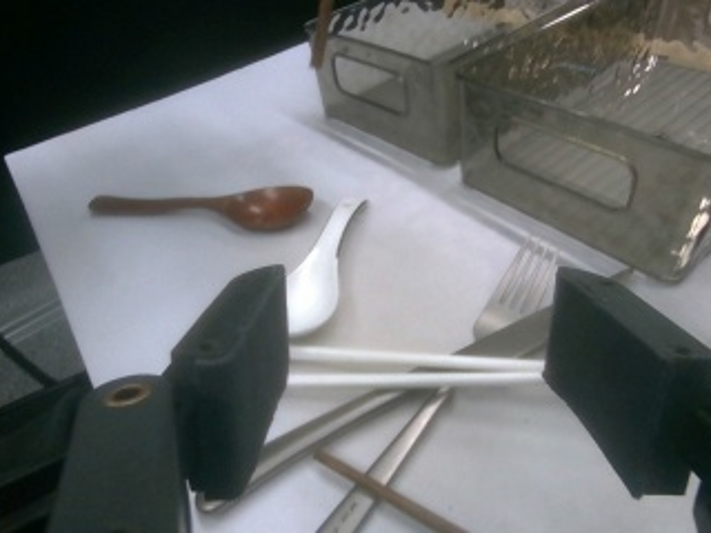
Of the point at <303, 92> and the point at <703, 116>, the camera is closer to the point at <703, 116>.
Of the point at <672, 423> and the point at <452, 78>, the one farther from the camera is the point at <452, 78>.
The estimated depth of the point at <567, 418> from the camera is 20.1 centimeters.
